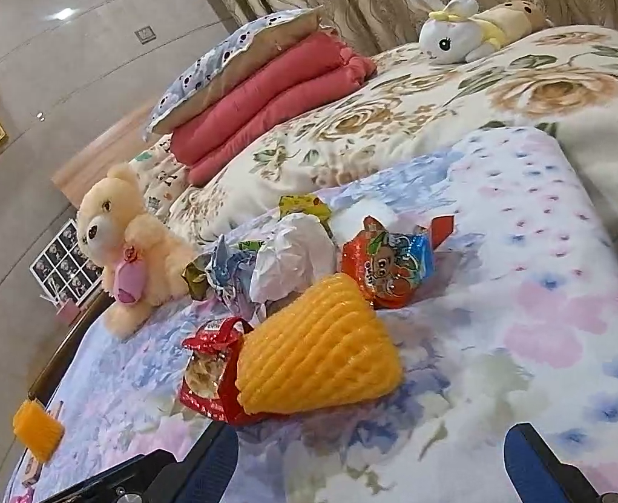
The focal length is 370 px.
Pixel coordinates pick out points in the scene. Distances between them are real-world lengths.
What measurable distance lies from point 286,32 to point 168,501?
0.987 metres

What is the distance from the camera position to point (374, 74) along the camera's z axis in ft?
3.628

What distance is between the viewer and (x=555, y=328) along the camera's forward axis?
147 mm

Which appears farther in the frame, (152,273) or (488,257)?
(152,273)

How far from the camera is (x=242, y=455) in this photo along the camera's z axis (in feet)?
0.647

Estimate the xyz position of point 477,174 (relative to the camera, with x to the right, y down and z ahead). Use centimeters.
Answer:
(14.8, -7.5, 31.0)

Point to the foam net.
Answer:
[317,355]

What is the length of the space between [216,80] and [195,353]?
0.882 meters

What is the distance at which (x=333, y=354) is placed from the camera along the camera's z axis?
0.524 feet

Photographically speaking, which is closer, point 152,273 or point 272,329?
point 272,329

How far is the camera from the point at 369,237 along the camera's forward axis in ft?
0.726

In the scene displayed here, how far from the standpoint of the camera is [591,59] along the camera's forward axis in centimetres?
37.3

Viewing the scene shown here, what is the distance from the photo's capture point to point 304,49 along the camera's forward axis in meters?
0.857

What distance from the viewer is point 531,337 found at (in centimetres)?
15.2

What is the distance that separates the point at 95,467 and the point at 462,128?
57.1 centimetres

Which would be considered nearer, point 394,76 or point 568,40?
point 568,40

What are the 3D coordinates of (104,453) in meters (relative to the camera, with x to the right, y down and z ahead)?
(-0.221, 0.189, 0.301)

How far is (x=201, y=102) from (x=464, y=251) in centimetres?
94.0
